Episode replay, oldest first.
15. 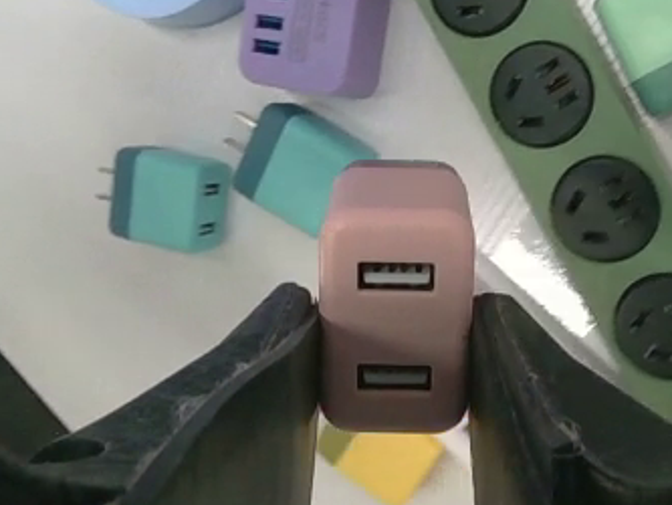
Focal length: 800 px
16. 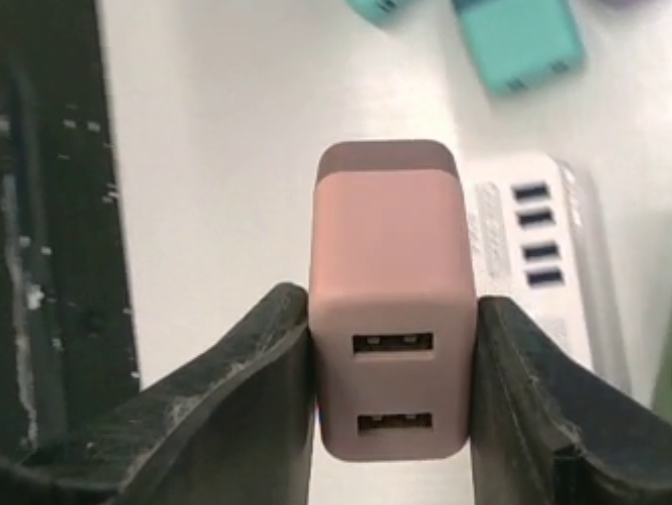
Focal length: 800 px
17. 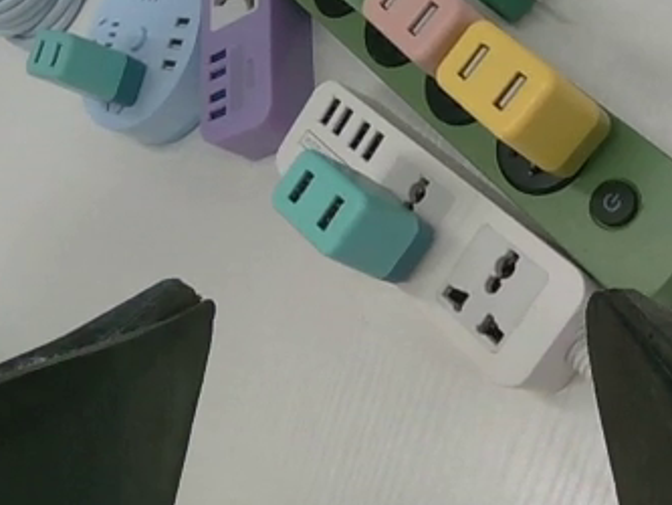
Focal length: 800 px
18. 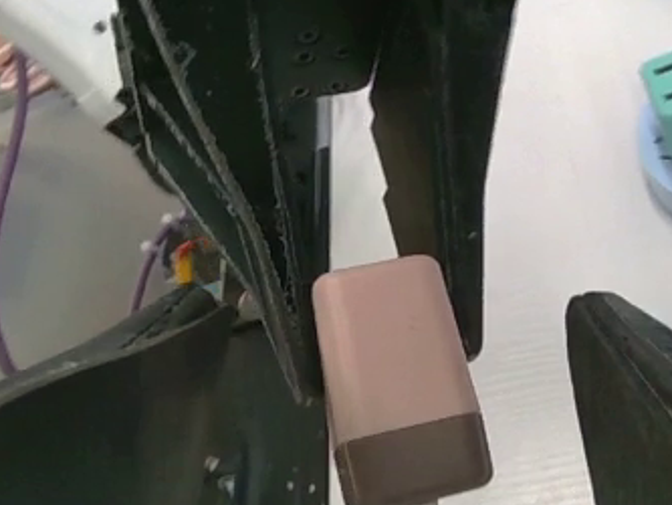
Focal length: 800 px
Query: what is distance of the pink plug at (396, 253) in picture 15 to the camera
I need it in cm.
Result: 12.9
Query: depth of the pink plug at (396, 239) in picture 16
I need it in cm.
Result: 12.8
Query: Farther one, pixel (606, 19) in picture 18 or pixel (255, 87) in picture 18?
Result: pixel (606, 19) in picture 18
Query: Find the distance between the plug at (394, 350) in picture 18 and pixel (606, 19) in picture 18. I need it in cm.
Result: 42.9
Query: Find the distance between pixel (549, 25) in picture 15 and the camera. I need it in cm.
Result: 26.2
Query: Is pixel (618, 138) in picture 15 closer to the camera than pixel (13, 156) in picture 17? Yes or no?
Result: Yes
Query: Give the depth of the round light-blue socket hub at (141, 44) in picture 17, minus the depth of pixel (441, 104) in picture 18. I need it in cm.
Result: 29.0
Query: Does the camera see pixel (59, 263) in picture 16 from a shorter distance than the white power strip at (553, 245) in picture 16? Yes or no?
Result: No
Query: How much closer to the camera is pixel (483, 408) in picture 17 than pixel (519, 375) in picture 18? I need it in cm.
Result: 10.6
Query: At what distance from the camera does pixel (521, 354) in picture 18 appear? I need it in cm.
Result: 41.5
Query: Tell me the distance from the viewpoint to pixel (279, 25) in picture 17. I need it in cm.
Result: 38.2
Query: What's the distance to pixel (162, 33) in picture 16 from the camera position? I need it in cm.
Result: 38.4
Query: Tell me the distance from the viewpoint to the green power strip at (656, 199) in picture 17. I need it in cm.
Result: 24.3
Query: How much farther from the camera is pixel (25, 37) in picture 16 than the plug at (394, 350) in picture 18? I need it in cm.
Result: 27.0
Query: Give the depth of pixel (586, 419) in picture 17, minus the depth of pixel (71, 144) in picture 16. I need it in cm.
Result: -13.0
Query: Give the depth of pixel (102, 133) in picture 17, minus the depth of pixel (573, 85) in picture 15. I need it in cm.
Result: 24.6
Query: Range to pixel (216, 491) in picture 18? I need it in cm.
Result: 47.8
